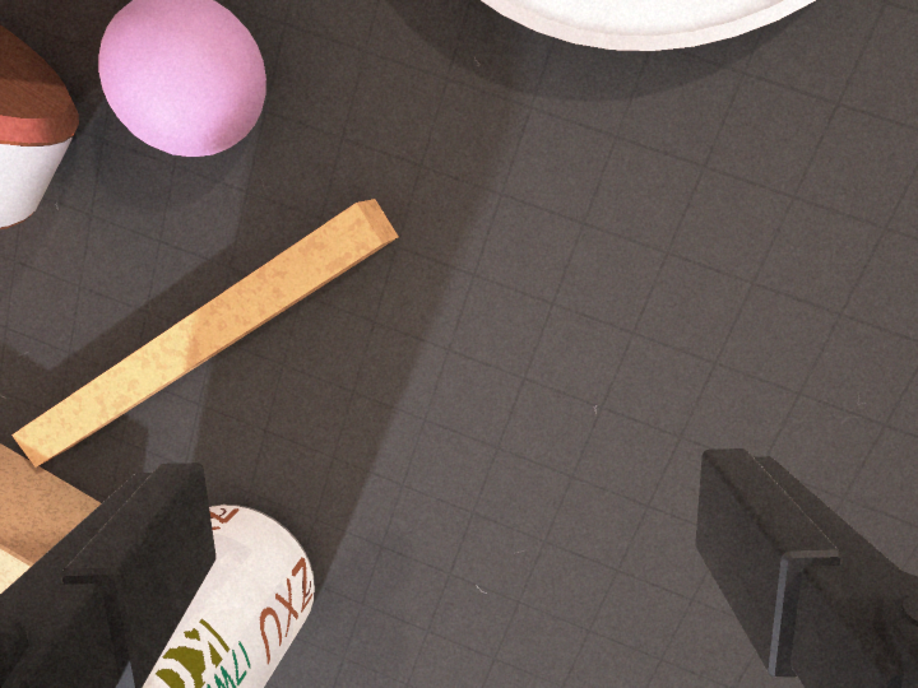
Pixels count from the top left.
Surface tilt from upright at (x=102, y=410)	90 degrees
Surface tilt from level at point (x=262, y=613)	90 degrees
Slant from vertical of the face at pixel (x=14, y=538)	0 degrees
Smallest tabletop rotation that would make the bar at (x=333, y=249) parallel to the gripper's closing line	31 degrees
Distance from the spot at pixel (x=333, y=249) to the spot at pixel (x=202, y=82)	5.1 cm
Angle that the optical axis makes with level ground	72 degrees
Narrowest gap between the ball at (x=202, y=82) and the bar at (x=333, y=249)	3.0 cm
